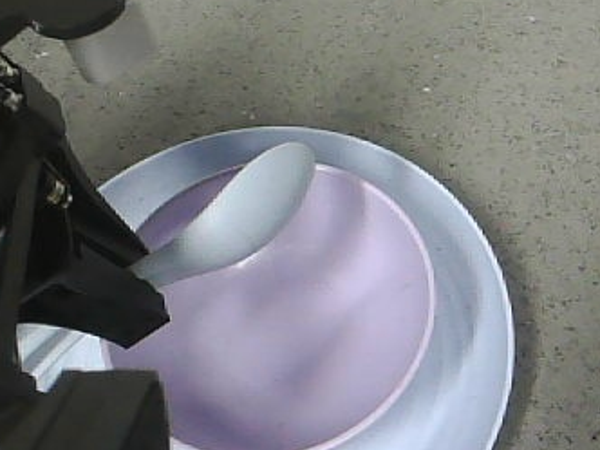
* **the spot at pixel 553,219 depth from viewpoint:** 43.9 centimetres
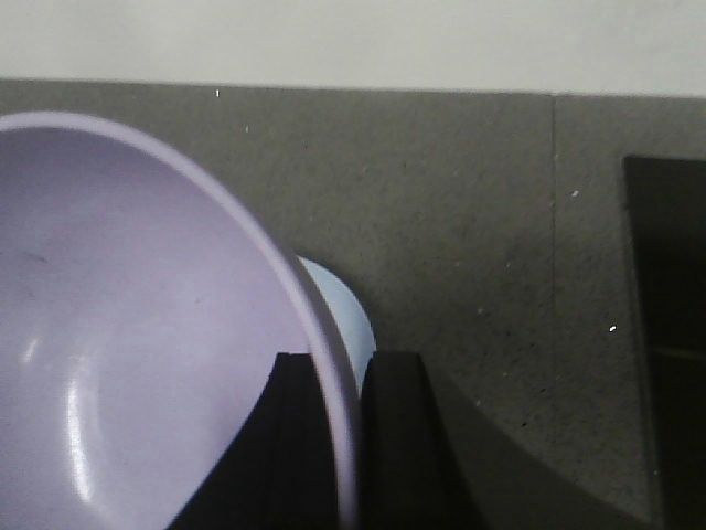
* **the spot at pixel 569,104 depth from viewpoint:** 58.0 centimetres
